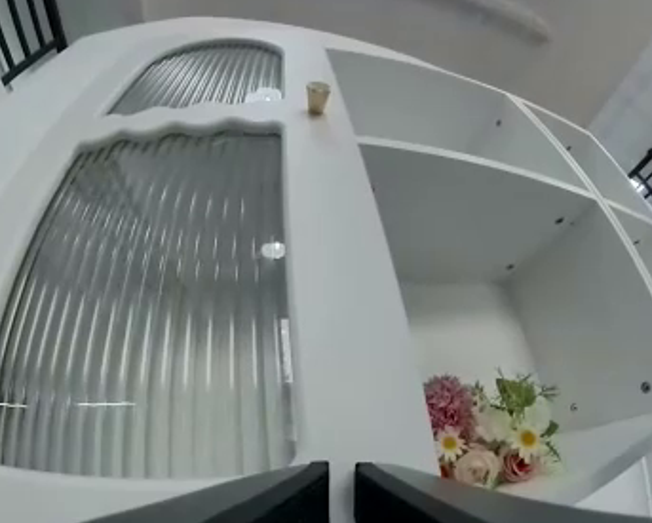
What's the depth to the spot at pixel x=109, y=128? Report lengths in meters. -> Around 0.21 m.
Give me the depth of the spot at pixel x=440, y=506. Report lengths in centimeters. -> Approximately 5 cm.
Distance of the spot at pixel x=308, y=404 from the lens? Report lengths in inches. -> 4 in.
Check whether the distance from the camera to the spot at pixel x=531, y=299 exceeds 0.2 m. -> Yes.
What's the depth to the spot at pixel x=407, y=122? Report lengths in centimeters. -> I'd estimate 58 cm.
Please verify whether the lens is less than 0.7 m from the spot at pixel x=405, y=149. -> Yes.
